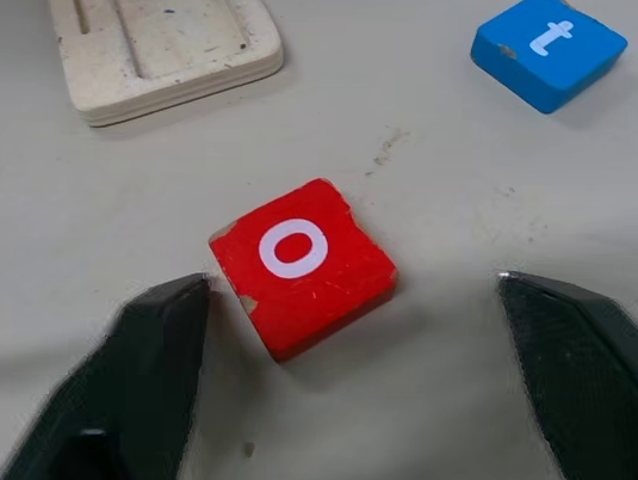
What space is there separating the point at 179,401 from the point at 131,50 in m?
0.11

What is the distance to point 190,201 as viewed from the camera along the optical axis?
116 millimetres

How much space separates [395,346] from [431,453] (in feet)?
0.07

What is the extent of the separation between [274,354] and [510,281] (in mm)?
49

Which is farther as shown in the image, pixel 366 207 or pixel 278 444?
pixel 366 207

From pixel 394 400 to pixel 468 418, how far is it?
14 millimetres

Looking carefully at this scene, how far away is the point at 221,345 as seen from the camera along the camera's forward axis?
100 mm

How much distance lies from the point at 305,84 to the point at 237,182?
38mm

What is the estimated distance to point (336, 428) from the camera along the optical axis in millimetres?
90

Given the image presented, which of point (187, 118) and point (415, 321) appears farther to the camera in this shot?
point (187, 118)

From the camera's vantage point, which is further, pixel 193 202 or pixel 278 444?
pixel 193 202

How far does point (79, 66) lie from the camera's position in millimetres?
131

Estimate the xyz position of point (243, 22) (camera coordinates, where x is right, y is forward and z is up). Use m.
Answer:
(-0.022, 0.139, 0.065)

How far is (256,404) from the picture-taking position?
0.09m

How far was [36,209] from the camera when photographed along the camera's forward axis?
4.54 inches

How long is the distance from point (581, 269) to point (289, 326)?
0.07 meters

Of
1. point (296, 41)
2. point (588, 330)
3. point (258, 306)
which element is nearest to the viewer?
point (588, 330)

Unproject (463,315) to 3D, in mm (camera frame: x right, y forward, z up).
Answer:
(31, 101, -16)

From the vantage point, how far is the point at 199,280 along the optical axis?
0.09m

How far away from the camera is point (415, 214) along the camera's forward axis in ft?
0.37

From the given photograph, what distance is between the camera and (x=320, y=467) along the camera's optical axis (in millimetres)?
87

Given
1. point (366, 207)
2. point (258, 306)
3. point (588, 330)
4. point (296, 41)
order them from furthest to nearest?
point (296, 41) → point (366, 207) → point (258, 306) → point (588, 330)

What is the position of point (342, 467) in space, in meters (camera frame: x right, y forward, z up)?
(0.004, 0.087, -0.042)
